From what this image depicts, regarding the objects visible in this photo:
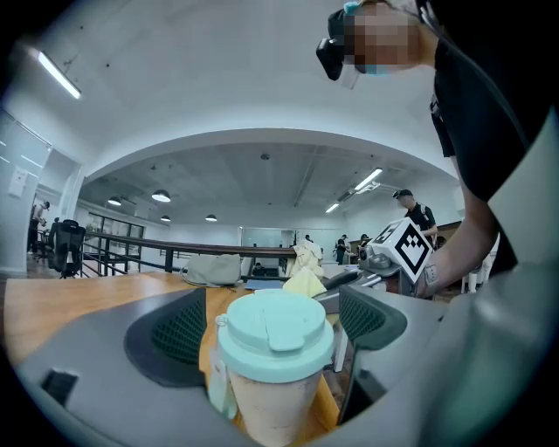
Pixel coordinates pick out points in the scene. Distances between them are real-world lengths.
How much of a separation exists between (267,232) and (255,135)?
4501mm

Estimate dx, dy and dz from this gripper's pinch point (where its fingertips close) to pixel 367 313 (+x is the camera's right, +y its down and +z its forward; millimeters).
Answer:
(36, -9, -59)

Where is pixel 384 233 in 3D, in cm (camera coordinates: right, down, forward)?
(17.4, 1.6, 18.1)

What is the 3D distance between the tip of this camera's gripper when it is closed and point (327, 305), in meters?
0.084

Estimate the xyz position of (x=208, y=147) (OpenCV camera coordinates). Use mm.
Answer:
(-1727, -1893, 2789)

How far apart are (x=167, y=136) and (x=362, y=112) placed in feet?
8.302

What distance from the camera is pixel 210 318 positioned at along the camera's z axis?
343mm

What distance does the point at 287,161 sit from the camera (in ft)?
11.174

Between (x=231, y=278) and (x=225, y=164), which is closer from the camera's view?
(x=231, y=278)

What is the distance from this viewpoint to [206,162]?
10.875 feet

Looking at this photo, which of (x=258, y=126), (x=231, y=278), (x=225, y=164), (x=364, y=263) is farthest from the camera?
(x=225, y=164)

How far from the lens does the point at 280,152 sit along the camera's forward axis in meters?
3.085

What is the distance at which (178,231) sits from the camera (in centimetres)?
503.6

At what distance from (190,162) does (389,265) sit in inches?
175.80

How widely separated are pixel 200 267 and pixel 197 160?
3.672 m

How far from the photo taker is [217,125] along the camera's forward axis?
1157mm

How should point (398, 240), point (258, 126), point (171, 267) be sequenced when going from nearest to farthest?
point (398, 240), point (171, 267), point (258, 126)

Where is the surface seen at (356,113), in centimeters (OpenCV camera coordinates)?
(101.3, -142.0, 125.1)

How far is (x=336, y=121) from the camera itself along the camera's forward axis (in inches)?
47.42

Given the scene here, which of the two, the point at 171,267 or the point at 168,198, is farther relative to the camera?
the point at 168,198

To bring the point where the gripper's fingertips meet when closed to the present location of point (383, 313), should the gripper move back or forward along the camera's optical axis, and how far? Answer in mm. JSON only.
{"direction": "back", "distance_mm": 70}

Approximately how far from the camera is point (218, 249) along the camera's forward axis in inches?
36.76

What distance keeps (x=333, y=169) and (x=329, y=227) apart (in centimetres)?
279.3

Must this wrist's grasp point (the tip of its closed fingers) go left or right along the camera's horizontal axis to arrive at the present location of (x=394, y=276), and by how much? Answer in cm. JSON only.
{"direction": "right", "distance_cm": 14.2}

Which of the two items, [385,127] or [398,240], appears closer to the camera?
[398,240]

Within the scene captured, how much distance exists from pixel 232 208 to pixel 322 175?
386.0 centimetres

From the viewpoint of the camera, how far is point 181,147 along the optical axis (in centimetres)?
126.6
